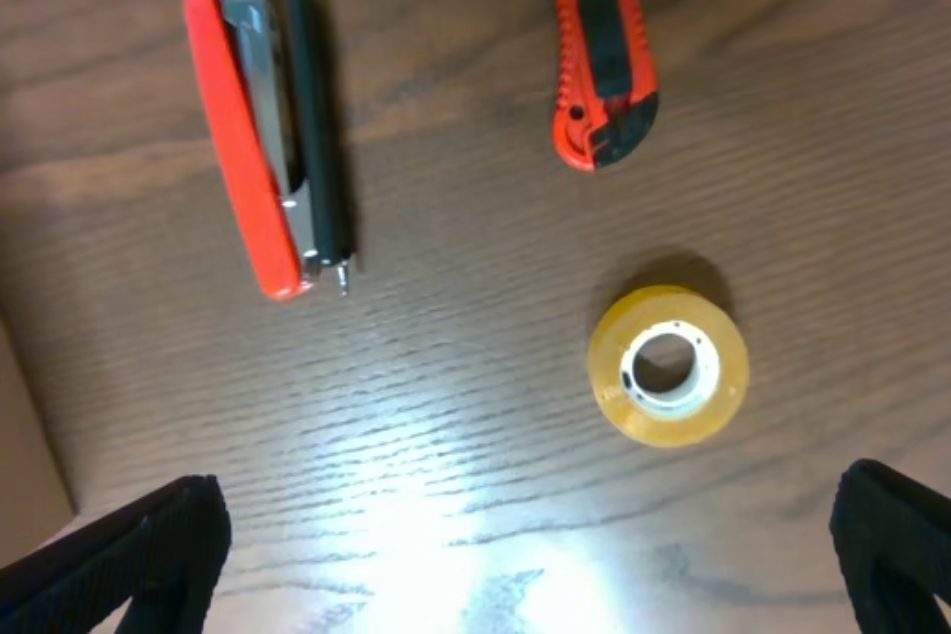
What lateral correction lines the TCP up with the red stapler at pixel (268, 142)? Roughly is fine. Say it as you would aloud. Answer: Left eight centimetres
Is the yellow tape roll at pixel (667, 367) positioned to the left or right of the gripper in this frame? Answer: Right
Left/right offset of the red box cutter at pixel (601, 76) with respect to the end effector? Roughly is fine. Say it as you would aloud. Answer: Right three centimetres
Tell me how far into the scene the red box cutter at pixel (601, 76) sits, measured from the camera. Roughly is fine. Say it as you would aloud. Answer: Twenty centimetres
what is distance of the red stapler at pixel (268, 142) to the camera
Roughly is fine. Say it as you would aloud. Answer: Twenty centimetres
